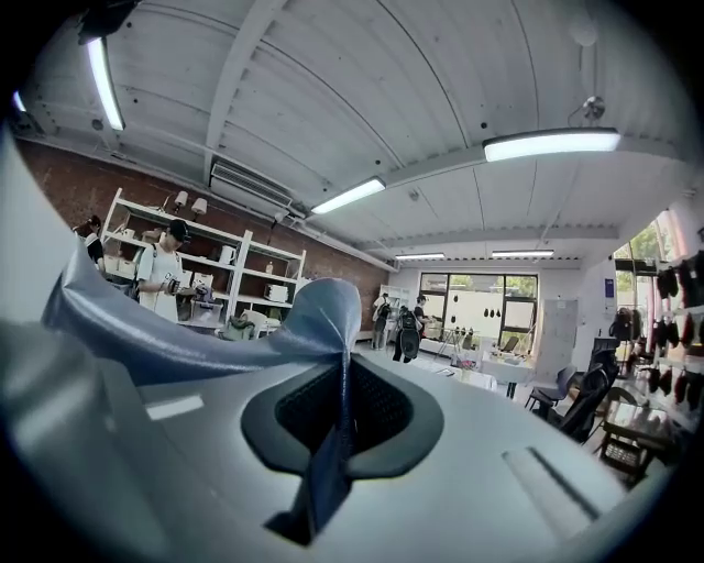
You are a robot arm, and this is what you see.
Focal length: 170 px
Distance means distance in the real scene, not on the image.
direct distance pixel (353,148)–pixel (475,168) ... 1.39 meters
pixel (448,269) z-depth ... 4.85 meters
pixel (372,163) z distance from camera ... 1.75 meters
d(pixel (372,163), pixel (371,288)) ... 4.25 meters
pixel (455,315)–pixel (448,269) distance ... 1.46 meters
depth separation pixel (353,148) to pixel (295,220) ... 1.45 meters
